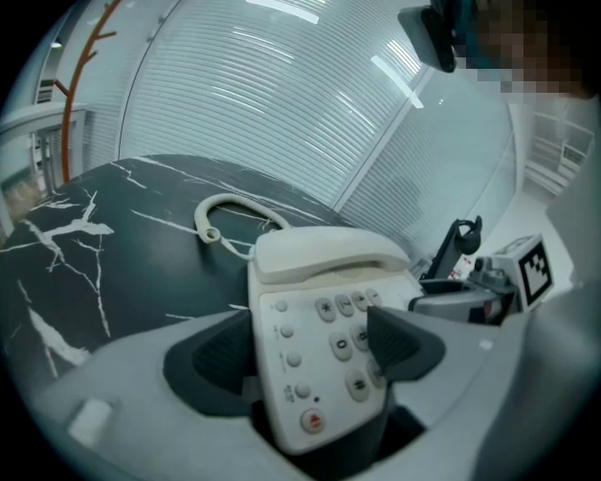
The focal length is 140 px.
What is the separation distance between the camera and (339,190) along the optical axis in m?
0.608

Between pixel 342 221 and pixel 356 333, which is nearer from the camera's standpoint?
pixel 356 333

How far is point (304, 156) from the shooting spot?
51.8 cm

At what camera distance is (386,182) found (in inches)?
23.86

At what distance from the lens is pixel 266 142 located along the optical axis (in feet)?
1.541

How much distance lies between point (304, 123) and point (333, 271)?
567 millimetres

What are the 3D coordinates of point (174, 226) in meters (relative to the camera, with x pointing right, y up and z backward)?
(-0.140, 0.016, -0.130)

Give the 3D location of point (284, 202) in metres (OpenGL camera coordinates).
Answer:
(-0.040, 0.099, -0.362)

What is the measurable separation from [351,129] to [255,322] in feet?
2.188

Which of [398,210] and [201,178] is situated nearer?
[201,178]

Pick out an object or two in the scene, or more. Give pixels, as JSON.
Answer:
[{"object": "white cord", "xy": [201, 216]}]

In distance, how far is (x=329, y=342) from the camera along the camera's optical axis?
0.077m

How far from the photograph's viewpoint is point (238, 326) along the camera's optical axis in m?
0.066

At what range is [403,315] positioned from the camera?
0.063m

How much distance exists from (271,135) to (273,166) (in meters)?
0.120

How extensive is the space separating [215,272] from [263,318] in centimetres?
7.1

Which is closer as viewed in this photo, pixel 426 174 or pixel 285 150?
pixel 285 150

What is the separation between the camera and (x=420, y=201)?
2.261 ft
